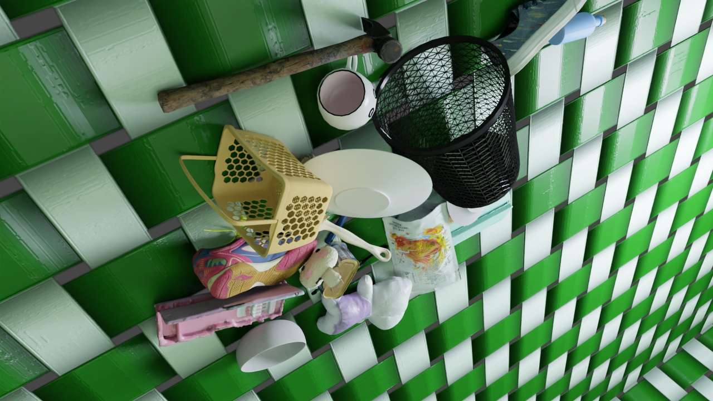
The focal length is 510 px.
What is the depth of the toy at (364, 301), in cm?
109.5
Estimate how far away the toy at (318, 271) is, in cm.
92.4
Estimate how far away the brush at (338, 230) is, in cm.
94.2
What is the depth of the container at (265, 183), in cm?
73.0
